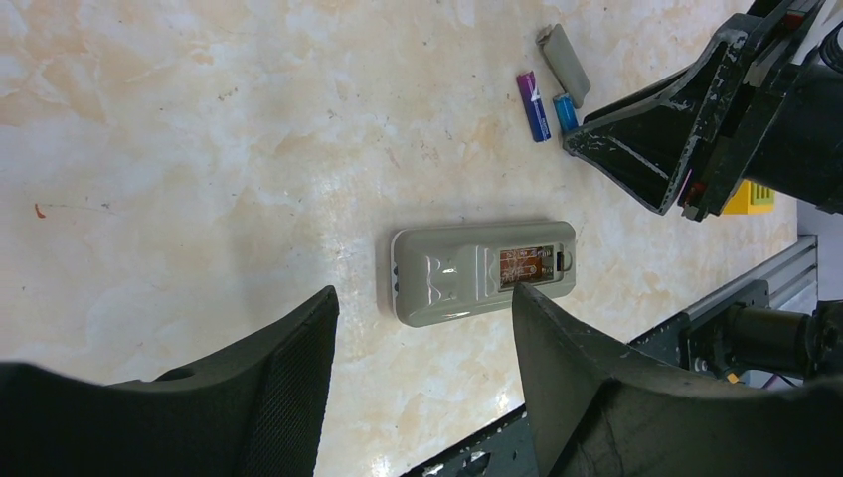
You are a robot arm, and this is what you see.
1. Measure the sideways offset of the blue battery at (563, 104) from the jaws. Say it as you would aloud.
Nine centimetres right.
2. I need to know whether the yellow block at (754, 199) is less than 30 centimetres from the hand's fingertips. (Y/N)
N.
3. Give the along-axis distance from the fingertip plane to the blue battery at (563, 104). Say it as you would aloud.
Seventeen centimetres.
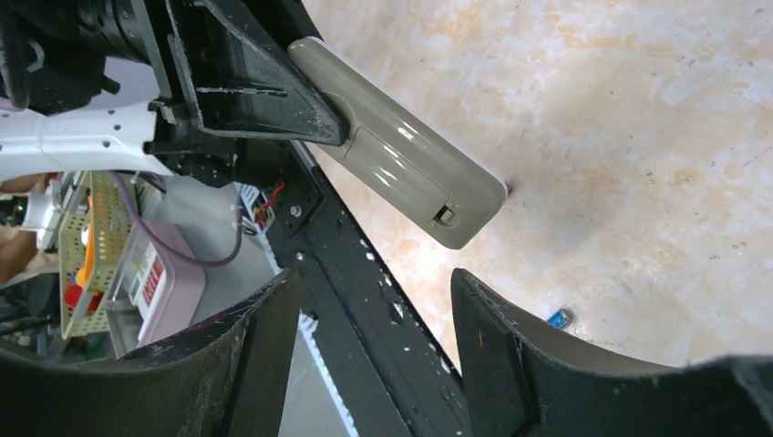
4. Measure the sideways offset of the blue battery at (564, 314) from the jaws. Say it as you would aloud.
Twelve centimetres right.
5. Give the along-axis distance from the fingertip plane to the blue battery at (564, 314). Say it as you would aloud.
Four centimetres.
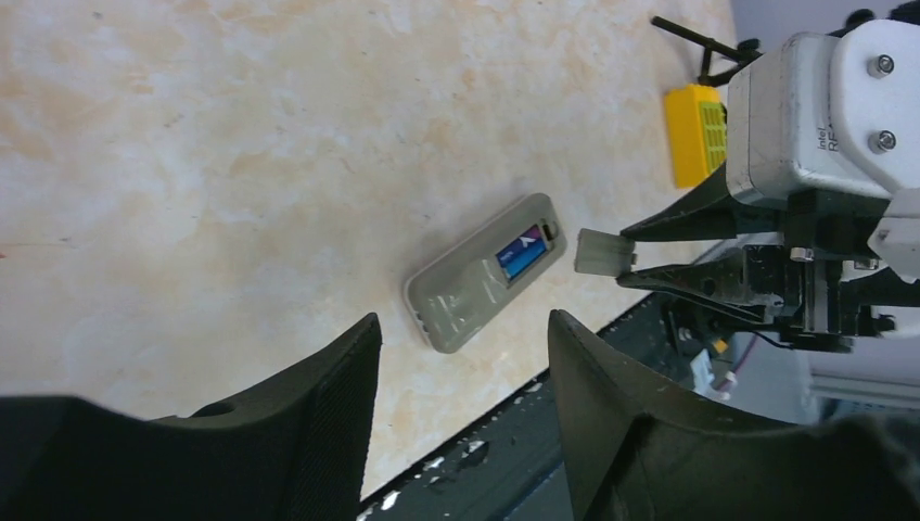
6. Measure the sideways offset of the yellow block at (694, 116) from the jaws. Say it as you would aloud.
Twenty-three centimetres right.
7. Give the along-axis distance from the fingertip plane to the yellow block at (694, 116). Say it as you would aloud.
Thirty-three centimetres.
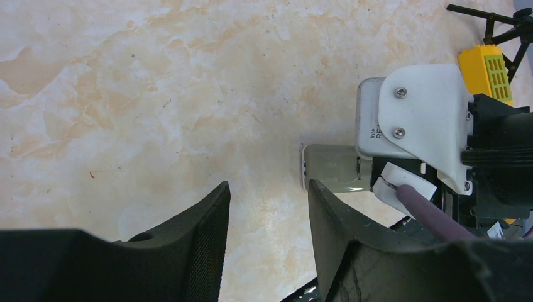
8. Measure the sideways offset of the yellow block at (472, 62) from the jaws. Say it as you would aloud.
Thirty-one centimetres right.
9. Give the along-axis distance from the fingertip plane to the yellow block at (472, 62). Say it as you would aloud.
Twenty-nine centimetres.
